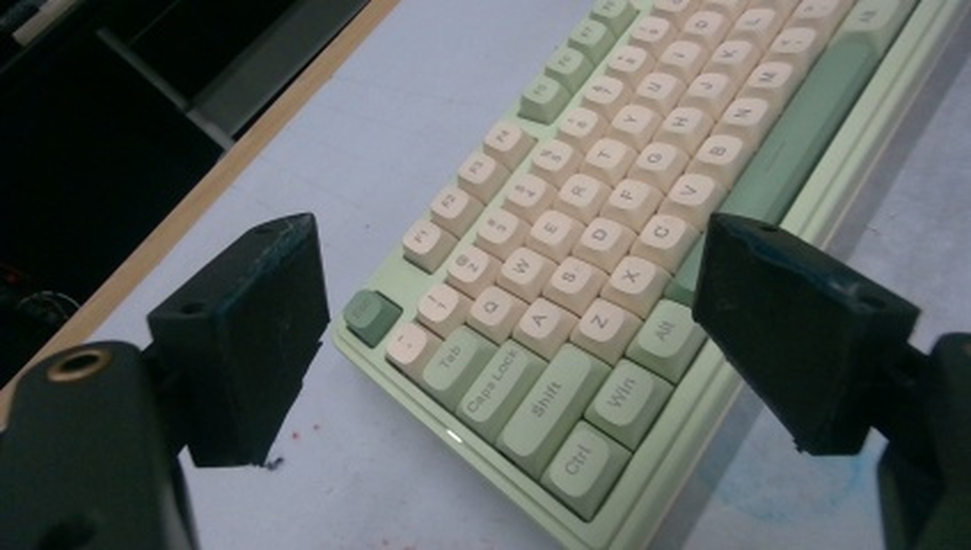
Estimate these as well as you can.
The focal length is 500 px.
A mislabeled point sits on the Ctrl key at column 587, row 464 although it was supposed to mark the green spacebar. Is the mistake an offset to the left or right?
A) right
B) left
B
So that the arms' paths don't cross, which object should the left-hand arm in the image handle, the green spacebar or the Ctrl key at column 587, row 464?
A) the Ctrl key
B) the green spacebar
A
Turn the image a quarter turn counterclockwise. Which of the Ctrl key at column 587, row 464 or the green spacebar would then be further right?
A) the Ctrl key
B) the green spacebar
A
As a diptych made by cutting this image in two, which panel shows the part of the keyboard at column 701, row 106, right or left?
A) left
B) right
B
